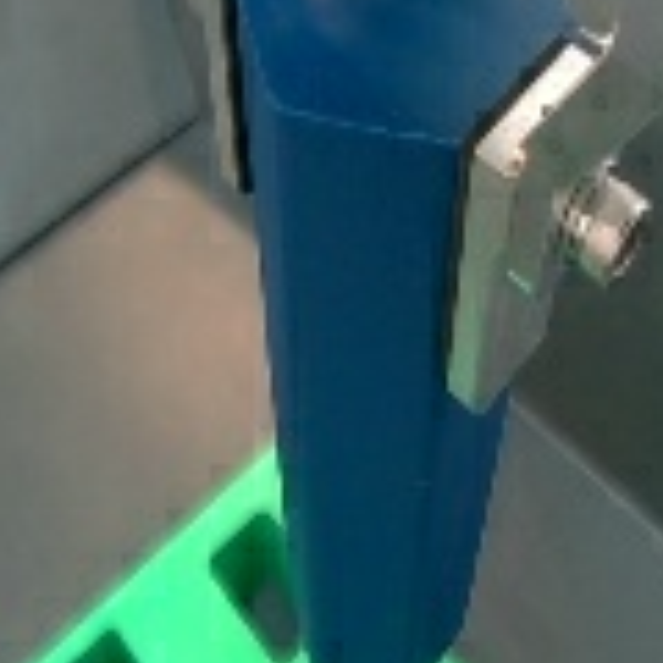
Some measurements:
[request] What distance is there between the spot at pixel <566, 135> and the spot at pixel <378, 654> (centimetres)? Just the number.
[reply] 11.9
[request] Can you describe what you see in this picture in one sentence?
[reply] A tall blue object with rounded edges stands in the middle, with a silver metal bracket and bolt on its right and a bright green piece with rectangular holes at the lower left, against grey and brownish surfaces.
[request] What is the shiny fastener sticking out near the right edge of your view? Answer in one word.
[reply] Bolt
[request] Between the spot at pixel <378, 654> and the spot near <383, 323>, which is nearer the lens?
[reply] spot near <383, 323>
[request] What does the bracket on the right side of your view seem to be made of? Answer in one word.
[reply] Metal
